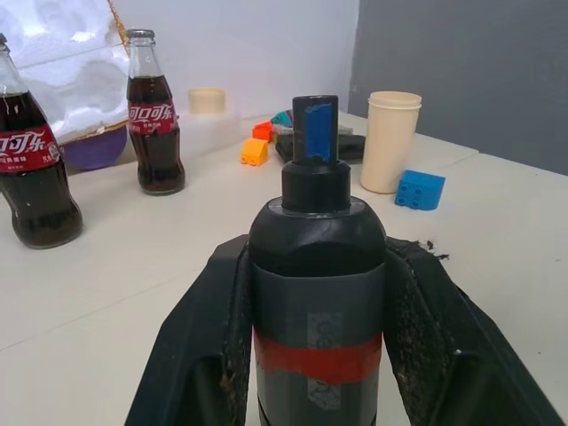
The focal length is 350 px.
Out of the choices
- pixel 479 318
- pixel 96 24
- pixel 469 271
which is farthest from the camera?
pixel 96 24

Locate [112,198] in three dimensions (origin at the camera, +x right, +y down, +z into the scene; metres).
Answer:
(-0.206, -0.022, 0.417)

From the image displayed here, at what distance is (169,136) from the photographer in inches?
15.76

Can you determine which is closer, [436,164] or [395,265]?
[395,265]

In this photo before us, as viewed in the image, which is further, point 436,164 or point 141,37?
point 436,164

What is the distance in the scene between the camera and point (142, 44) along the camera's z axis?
0.361 metres

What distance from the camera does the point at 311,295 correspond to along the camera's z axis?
75 millimetres

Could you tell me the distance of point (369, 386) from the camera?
0.283 ft

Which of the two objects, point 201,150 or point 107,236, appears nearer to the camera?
point 107,236

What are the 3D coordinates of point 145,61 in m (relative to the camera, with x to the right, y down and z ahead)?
(-0.148, -0.165, 0.369)

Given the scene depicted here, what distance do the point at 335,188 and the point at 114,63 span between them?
1.529 ft

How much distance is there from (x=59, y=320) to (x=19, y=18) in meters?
0.353

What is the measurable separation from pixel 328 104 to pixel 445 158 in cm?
55.0

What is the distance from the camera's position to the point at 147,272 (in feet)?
0.975

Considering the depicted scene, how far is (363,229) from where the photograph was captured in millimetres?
77

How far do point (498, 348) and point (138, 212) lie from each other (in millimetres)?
388

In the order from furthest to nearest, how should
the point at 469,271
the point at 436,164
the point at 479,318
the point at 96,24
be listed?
1. the point at 436,164
2. the point at 96,24
3. the point at 469,271
4. the point at 479,318

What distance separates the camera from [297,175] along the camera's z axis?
78 millimetres

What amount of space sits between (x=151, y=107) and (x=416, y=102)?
11.56 inches

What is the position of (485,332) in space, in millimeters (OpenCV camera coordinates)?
(36, 21, 62)

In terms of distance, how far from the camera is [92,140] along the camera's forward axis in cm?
45.3

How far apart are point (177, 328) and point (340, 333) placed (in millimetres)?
35

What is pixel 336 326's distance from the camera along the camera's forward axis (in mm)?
76
